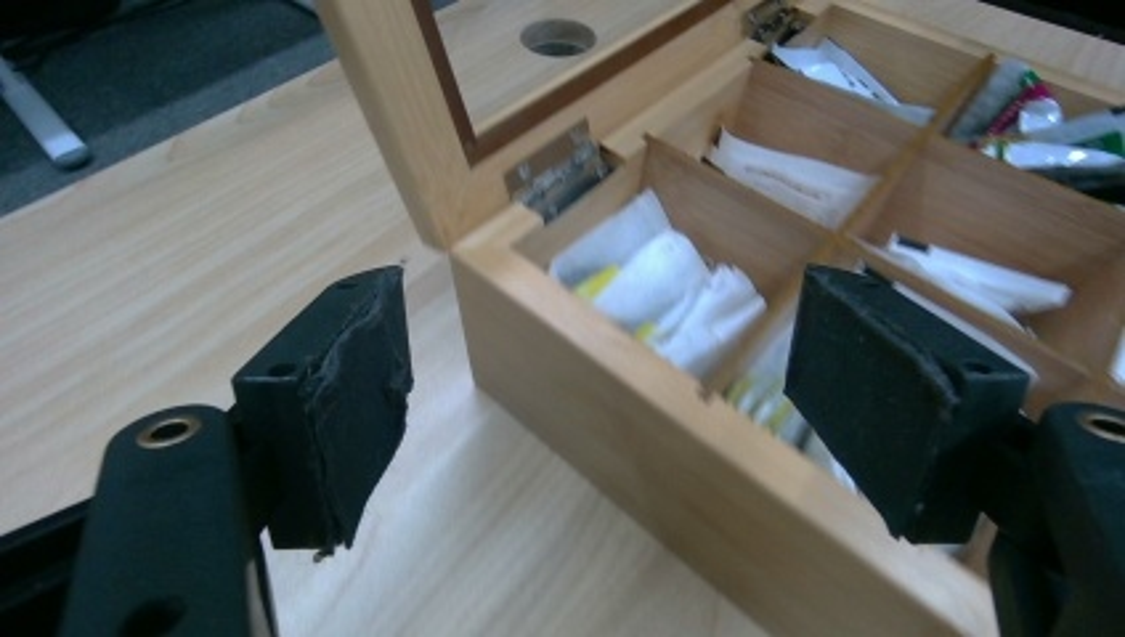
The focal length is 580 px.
<question>Is the hinge at column 547, row 179 narrow enough for the robot's fingers, which open to 40mm? Return JSON.</question>
<answer>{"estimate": true}</answer>
<question>Relative to the box at column 455, row 152, where is the hinge at column 547, row 179 along the camera's left/right, up/down and forward/back axes? In mm, please. Positive means left and down and forward. Return JSON.</question>
<answer>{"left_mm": -25, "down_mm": 1, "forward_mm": 24}</answer>
